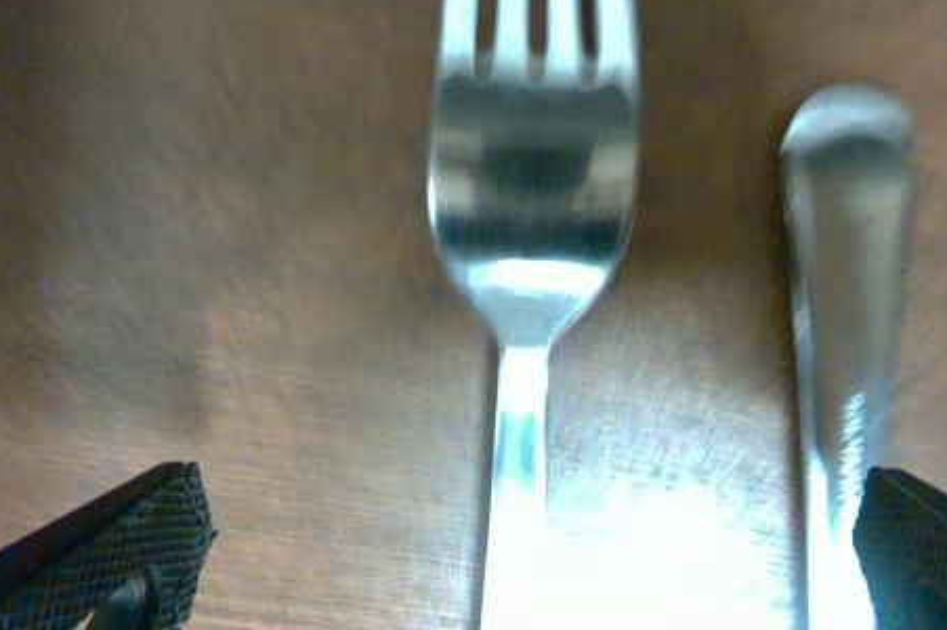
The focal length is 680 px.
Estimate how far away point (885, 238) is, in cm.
10.8
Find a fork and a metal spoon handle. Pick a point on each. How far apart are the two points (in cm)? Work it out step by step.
Fork: at (534, 118), depth ≈ 9.9 cm
Metal spoon handle: at (847, 143), depth ≈ 10.4 cm
Difference in the image plane ≈ 4.8 cm
Depth difference = 10.4 - 9.9 = 0.5 cm
Total distance = √(difference in the image plane² + depth difference²) = √(4.8² + 0.5²) = 4.8 cm
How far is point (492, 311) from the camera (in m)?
0.106
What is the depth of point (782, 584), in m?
0.119
